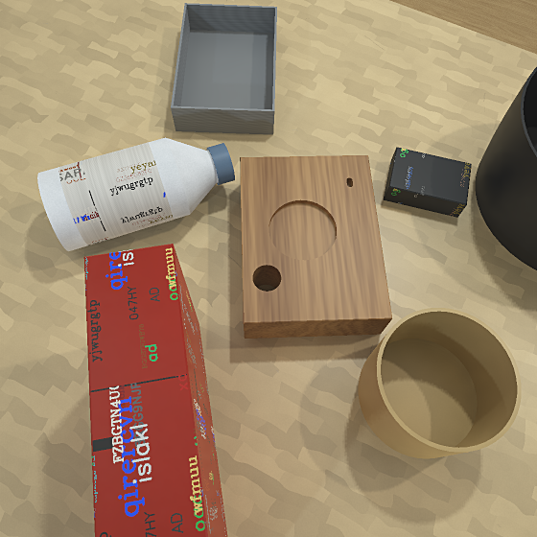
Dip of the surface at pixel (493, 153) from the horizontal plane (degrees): 87
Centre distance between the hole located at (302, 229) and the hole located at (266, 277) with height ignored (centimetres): 4.7
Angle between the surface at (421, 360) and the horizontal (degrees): 0
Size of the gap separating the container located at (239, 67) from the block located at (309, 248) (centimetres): 5.0
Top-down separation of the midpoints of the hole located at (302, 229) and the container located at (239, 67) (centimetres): 18.8
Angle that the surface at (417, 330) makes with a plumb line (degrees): 0
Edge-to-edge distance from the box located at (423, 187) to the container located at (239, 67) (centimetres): 10.5
